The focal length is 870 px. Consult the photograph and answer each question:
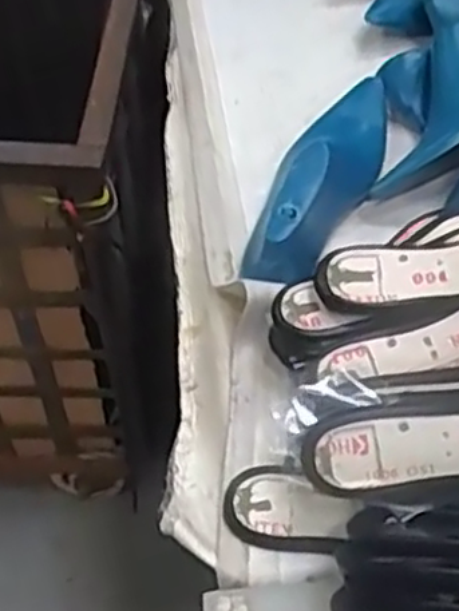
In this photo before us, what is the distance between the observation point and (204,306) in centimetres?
67.7

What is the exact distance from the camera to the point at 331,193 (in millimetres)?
694

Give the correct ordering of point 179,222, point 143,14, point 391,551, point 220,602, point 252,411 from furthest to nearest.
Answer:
point 143,14 → point 179,222 → point 252,411 → point 220,602 → point 391,551

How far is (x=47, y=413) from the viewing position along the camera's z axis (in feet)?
3.94

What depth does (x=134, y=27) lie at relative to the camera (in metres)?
1.00

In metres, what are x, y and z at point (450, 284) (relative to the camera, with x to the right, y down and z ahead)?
(0.141, -0.014, 0.555)

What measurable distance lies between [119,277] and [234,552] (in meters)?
0.47

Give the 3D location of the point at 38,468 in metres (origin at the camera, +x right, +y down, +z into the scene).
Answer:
(-0.289, 0.246, 1.342)

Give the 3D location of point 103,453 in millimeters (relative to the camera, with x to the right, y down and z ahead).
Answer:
(-183, 215, 1287)

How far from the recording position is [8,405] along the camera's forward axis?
46.74 inches

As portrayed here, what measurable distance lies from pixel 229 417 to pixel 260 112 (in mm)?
322

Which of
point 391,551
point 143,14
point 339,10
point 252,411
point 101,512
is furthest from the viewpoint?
point 101,512

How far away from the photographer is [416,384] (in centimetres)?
52.2

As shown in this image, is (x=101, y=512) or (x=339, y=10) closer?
(x=339, y=10)

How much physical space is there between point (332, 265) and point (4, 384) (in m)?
0.69

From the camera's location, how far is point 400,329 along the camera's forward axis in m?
0.56

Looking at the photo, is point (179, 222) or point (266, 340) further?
point (179, 222)

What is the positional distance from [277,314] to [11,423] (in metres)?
0.73

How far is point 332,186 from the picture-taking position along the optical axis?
27.53 inches

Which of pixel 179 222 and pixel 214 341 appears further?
pixel 179 222

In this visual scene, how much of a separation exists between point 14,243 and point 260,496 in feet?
1.58

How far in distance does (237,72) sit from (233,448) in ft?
1.36

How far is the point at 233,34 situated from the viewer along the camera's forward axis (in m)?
0.90
